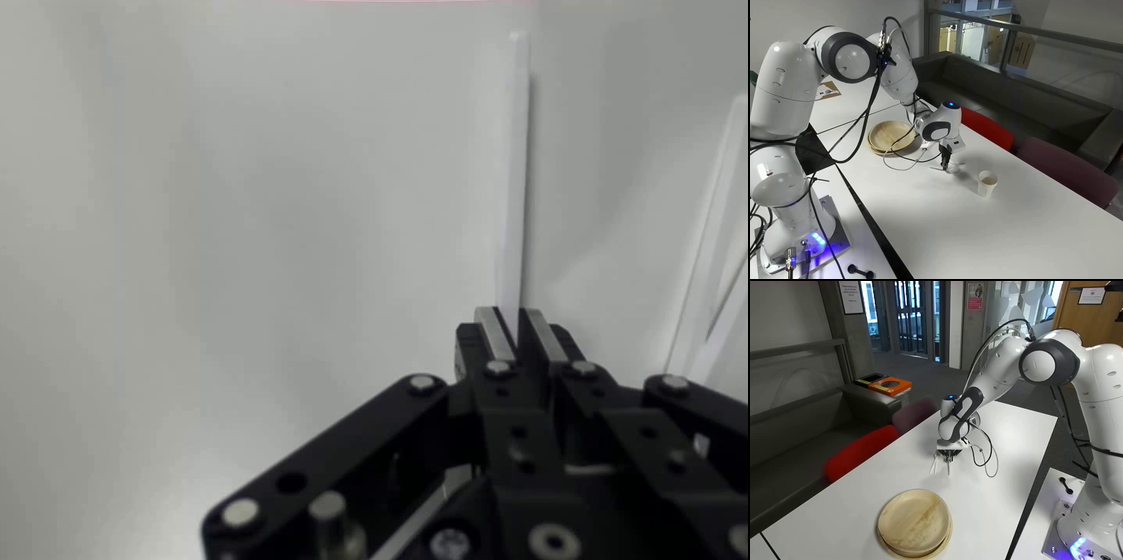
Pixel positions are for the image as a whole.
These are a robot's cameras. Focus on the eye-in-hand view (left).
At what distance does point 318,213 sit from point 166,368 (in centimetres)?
8.2

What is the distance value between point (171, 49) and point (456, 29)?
0.084 metres

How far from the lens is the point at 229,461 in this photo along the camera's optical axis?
0.694ft

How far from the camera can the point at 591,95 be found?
0.157 meters

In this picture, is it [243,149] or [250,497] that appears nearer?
[250,497]

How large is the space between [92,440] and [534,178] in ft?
0.623

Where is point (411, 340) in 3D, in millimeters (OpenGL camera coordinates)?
(14, -22, -189)

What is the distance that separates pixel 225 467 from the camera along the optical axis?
0.212 meters

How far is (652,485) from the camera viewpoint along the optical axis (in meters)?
0.080

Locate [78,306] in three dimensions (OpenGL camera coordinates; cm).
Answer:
(-10.2, -0.9, -19.2)

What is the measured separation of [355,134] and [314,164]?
0.016m

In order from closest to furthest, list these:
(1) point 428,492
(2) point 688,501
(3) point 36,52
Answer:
(2) point 688,501, (1) point 428,492, (3) point 36,52

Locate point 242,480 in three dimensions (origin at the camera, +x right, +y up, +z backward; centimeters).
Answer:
(-5.1, -7.9, -21.4)

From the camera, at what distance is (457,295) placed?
0.597ft

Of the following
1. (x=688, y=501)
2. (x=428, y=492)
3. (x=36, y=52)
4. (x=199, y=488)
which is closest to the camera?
(x=688, y=501)

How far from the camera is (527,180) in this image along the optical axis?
16.7 cm

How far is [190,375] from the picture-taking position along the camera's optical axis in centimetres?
19.9

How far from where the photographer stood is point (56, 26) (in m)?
0.161

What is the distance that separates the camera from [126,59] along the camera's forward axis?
163mm

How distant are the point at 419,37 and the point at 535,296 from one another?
3.59 inches

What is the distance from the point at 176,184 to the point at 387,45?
8.0 centimetres

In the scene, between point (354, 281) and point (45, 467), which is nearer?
point (354, 281)

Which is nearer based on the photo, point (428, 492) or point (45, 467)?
point (428, 492)
